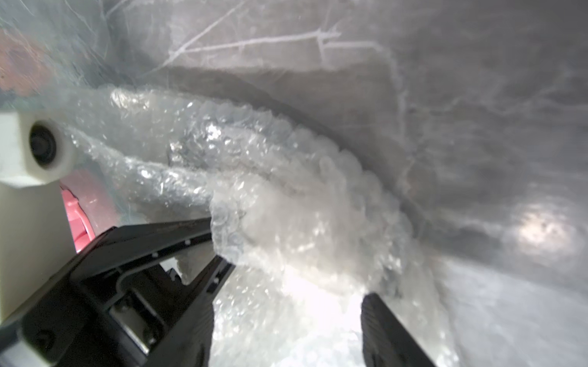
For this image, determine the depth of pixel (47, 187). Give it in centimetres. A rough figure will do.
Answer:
12cm
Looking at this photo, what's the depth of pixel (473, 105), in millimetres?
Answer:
85mm
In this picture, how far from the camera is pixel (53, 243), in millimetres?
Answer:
118mm
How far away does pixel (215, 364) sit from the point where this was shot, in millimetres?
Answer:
192mm
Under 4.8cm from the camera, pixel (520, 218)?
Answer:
No
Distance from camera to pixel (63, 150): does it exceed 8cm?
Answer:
Yes
